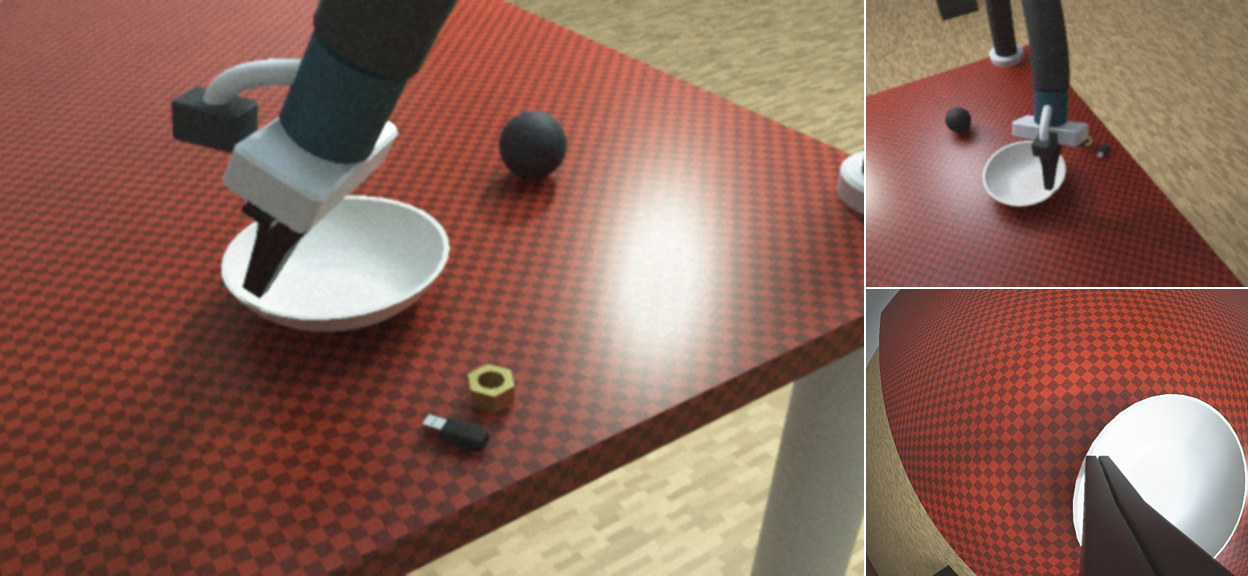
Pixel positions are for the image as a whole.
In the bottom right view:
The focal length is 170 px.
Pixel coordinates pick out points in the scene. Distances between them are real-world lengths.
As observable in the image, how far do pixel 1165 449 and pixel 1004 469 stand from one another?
0.15 m

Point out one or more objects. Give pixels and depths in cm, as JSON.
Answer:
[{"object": "bowl", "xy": [1177, 465], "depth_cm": 12.4}]

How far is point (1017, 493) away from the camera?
14.9cm

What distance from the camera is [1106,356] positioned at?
155mm

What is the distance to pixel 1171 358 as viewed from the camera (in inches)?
5.64

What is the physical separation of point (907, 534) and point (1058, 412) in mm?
2097

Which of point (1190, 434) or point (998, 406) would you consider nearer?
point (1190, 434)

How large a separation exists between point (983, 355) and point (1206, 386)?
255 millimetres

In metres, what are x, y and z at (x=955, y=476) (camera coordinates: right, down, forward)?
(-0.111, 0.046, 0.163)

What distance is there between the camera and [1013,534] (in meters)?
0.14

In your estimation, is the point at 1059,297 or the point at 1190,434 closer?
the point at 1190,434

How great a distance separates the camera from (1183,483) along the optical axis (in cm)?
12.0

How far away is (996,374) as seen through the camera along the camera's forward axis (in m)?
0.17

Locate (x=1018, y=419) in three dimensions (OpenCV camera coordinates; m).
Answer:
(-0.036, -0.012, 0.159)

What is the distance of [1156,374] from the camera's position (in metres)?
0.14

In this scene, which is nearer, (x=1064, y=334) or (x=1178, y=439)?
(x=1178, y=439)

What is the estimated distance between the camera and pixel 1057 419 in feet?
0.50

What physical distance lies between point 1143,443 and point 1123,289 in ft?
0.69
